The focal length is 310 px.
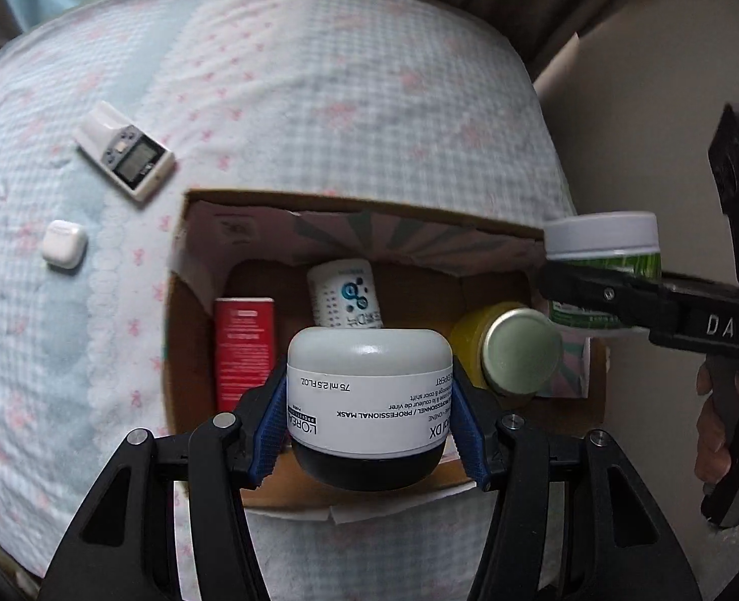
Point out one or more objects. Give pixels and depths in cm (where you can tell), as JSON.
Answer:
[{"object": "wall", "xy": [647, 151]}, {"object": "white bottle", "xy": [344, 294], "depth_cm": 22.2}, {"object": "open cardboard box", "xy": [177, 338], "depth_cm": 14.4}, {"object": "white earbud case", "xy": [63, 244]}, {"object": "white digital timer", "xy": [126, 152], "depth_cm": 22.2}, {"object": "yellow jar", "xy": [511, 353], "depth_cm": 20.6}]

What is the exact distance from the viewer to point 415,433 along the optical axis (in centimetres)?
8.8

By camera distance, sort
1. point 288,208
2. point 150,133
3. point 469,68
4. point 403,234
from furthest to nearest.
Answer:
point 469,68, point 150,133, point 403,234, point 288,208

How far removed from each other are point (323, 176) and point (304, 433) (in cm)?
25.9

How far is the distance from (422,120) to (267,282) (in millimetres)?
270

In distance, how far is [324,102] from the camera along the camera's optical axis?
11.89 inches

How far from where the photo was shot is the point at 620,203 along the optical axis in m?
0.39

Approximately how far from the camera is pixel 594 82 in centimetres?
37.8

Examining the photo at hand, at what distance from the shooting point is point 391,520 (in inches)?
10.24

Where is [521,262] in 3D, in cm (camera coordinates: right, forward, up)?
(14.3, 26.5, 3.5)

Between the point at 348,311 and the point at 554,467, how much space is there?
0.17m

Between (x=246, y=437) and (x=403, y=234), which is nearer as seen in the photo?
(x=246, y=437)

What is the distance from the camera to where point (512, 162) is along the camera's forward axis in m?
0.37

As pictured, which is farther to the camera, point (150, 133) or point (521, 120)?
point (521, 120)

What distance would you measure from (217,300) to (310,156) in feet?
0.59

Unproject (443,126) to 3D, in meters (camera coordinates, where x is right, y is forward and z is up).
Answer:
(0.095, 0.341, 0.220)

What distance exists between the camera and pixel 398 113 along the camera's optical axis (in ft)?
1.06

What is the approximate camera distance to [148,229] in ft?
0.79
